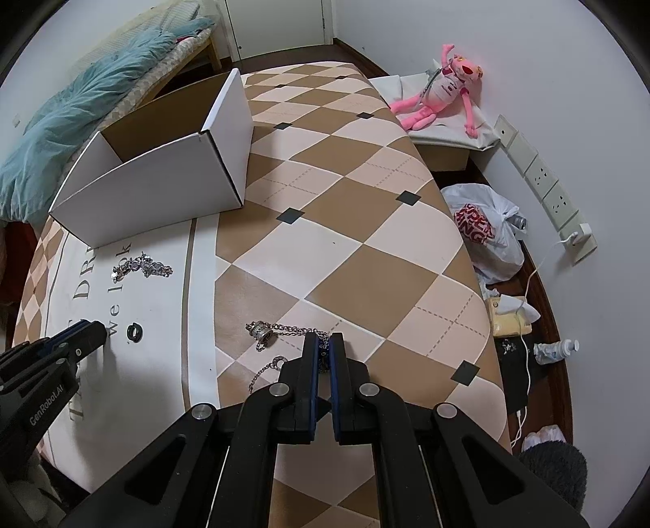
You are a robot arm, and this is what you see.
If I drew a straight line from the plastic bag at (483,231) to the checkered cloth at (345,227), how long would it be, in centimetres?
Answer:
45 centimeters
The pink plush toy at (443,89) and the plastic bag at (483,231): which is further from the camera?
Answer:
the pink plush toy
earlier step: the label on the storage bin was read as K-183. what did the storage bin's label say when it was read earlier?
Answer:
The storage bin's label was read as K-183.
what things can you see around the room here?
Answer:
There's a table with a patterned cover, an open white box, metal chains, a small black ring, a white mat, a pink plush toy, a plastic bag, wall sockets, a bed with blue bedding and a black gripper.
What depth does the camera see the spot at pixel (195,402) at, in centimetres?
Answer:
12 centimeters
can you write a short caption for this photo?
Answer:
A robot gripper reaches over a table with a diamond-patterned cover, where chains and an open box sit.
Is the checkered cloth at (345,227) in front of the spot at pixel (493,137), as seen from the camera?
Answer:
yep
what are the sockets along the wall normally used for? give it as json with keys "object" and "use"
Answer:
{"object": "wall sockets", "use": "supplying electricity to plugged-in devices"}
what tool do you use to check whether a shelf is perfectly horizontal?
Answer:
a spirit level
